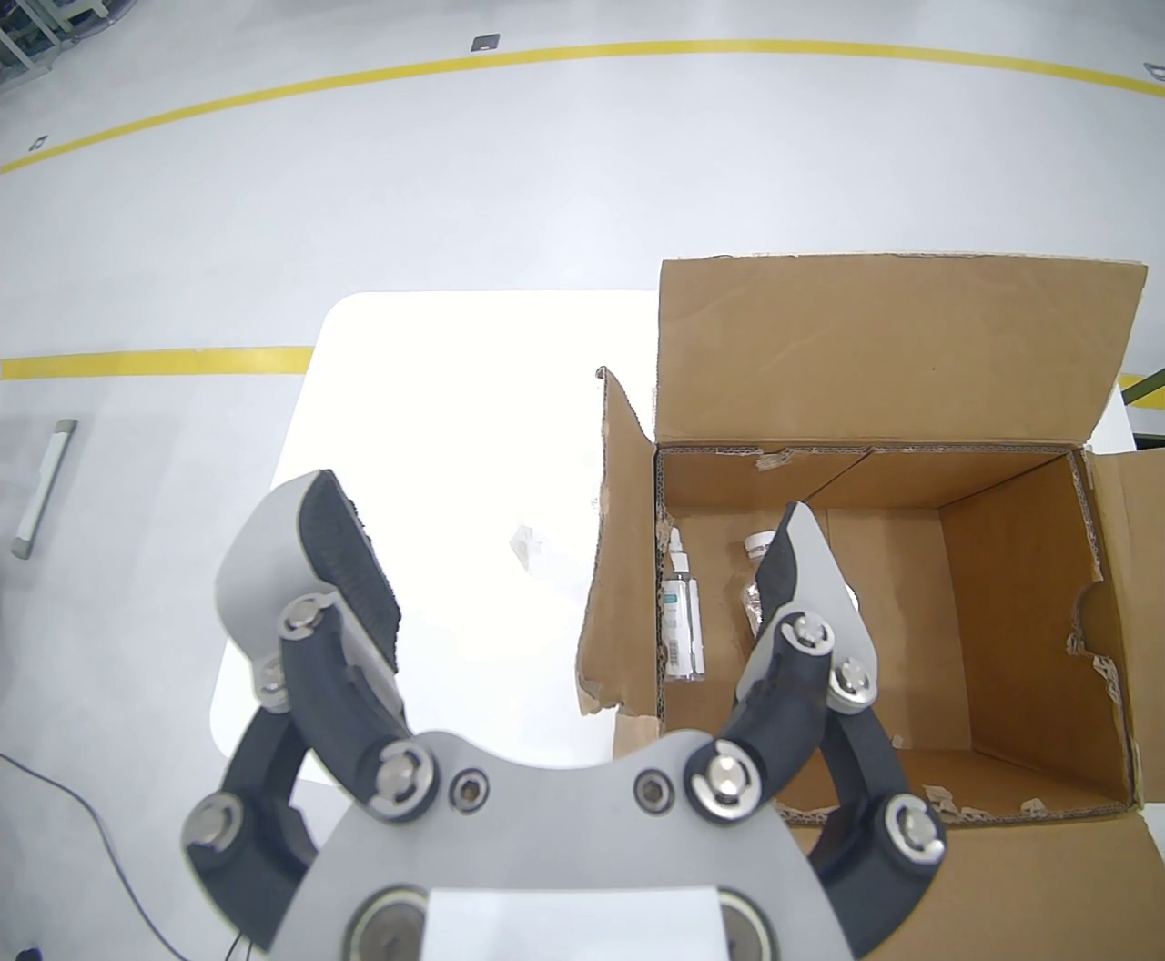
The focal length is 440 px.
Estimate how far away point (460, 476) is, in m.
0.504
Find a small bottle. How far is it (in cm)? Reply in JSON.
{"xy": [681, 595], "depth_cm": 40.0}
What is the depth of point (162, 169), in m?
1.740
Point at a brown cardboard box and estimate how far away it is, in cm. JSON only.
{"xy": [928, 401], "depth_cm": 28.0}
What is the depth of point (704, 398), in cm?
30.2
